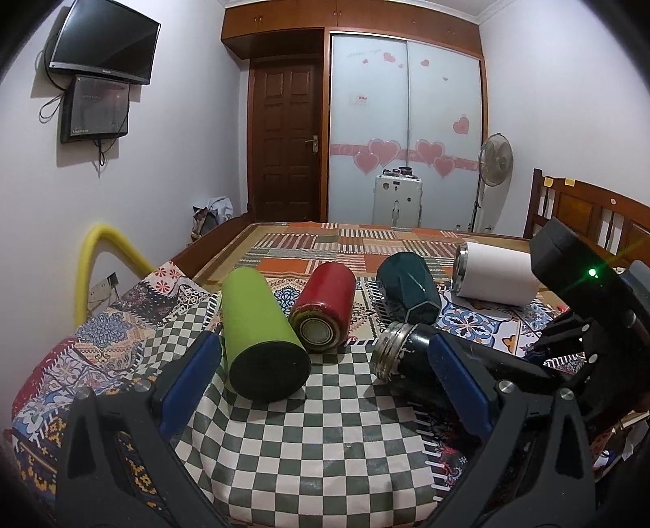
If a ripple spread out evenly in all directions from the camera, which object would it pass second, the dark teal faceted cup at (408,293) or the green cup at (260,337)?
the dark teal faceted cup
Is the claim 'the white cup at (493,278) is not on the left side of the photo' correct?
yes
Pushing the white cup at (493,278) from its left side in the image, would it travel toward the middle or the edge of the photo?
the edge
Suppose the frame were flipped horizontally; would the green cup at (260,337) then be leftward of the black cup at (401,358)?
no
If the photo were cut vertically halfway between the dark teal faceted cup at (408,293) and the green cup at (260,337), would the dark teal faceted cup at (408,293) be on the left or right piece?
right
